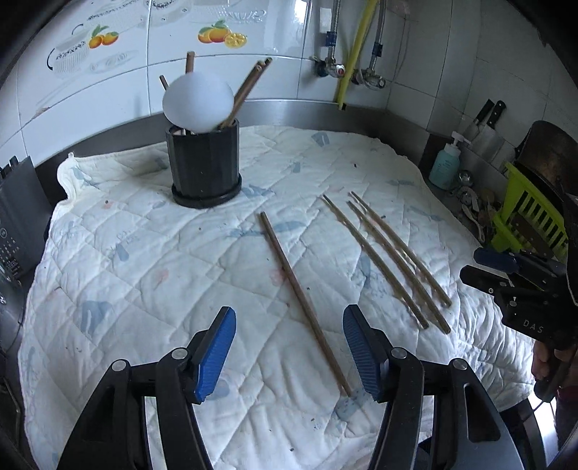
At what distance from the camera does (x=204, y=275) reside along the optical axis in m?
0.221

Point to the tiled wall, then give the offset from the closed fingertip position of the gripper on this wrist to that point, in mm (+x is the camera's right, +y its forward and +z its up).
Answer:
[271, 85], offset (-41, 267, 406)

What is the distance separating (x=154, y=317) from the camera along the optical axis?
180 mm

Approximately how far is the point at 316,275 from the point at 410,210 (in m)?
0.241

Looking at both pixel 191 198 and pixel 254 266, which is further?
pixel 191 198

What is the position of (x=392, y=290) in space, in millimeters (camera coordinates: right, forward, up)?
(116, 231, -44)

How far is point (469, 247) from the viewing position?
0.312 meters

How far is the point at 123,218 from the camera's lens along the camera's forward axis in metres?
0.267

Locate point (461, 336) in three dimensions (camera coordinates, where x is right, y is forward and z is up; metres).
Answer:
(0.209, 0.195, -0.104)

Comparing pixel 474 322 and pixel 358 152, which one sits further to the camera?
pixel 358 152

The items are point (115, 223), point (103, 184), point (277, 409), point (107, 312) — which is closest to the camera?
point (277, 409)

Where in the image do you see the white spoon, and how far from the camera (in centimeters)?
[198,102], 16.6 centimeters

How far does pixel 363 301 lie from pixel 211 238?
189mm

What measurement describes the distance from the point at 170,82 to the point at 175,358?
474 mm

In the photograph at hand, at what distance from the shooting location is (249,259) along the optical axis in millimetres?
244

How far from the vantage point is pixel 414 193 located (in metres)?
0.406

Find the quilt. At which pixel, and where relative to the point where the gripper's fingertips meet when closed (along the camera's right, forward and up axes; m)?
(152, 260), offset (-0.160, 0.094, 0.024)

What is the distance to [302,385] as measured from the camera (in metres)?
0.159

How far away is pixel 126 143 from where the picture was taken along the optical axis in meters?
0.311

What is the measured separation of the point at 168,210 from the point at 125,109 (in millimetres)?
265
